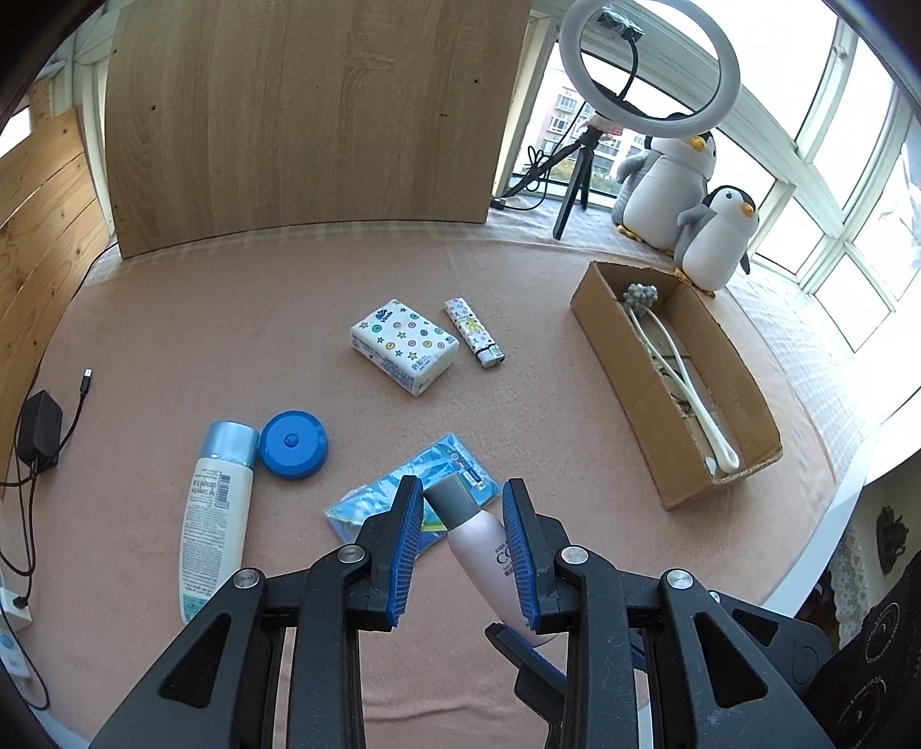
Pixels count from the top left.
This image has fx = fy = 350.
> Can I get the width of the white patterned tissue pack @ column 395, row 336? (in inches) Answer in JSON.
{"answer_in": 2.2}
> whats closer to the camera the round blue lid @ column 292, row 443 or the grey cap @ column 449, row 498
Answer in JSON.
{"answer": "grey cap"}
